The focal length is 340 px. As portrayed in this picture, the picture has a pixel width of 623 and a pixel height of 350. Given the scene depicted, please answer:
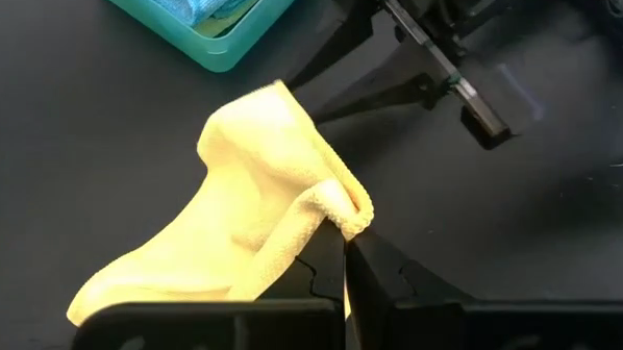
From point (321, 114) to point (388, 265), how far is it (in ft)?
0.493

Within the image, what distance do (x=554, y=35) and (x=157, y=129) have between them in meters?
0.499

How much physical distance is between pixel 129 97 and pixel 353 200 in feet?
0.964

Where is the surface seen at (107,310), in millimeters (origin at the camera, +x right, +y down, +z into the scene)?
(-22, 14, 35)

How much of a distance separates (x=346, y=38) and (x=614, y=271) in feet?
1.247

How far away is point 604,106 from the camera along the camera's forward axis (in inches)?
16.50

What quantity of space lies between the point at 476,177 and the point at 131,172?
341 millimetres

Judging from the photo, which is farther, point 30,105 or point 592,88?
point 592,88

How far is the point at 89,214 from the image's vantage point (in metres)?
0.283

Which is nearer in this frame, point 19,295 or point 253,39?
point 19,295

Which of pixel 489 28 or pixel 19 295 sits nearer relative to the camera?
pixel 19 295

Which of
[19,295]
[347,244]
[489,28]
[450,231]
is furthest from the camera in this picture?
[489,28]

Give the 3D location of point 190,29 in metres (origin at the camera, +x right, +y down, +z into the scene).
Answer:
(-0.104, -0.124, 0.287)

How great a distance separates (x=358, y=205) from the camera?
102 millimetres

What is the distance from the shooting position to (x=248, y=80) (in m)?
0.344

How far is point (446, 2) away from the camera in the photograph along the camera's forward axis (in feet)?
0.597

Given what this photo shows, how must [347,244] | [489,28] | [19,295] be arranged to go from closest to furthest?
[347,244] → [19,295] → [489,28]

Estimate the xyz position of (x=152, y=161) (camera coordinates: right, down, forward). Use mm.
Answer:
(-144, -12, 304)

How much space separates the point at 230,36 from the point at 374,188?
7.54 inches

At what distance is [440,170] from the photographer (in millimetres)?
351

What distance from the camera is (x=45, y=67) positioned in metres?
0.311

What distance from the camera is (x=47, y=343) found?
25.2cm

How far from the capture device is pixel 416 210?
0.333 m
